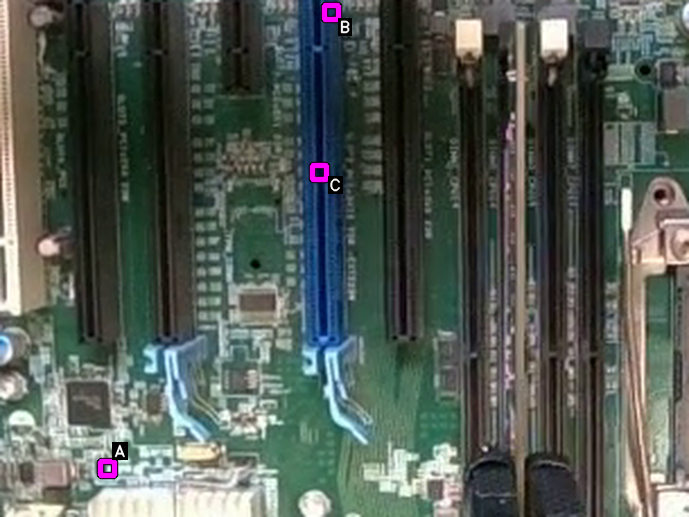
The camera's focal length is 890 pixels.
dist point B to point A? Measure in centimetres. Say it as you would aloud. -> fourteen centimetres
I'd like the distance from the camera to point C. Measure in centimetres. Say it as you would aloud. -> twenty-three centimetres
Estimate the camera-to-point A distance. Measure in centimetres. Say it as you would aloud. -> twenty-five centimetres
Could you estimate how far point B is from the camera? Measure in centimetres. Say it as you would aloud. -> twenty-two centimetres
